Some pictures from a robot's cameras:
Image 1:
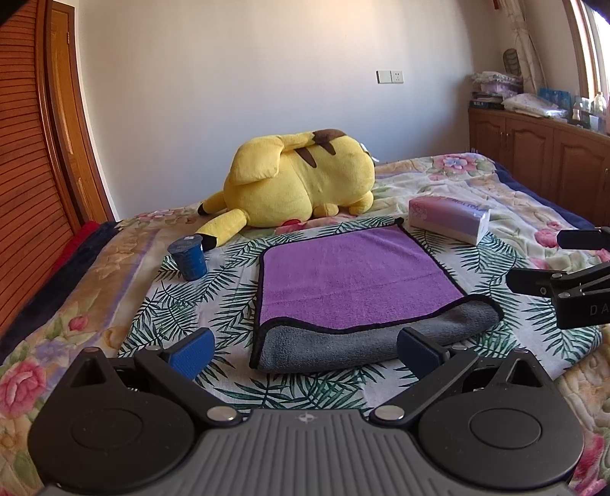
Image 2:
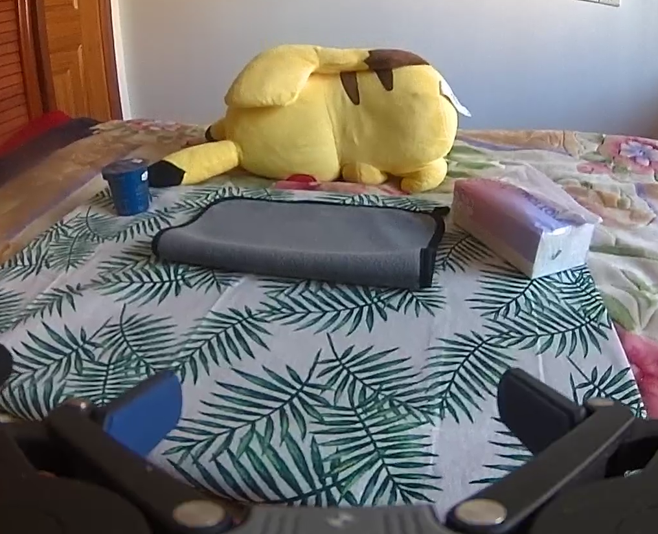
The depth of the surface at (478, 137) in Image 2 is 36.1 in.
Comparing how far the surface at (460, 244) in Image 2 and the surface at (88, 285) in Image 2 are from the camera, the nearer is the surface at (88, 285) in Image 2.
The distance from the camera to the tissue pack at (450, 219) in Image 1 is 18.9 in.
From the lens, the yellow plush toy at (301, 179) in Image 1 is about 26.1 in away.
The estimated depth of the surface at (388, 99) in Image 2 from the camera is 27.6 in.
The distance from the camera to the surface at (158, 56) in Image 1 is 45.6 in.
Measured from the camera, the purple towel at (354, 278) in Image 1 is 16.7 in away.
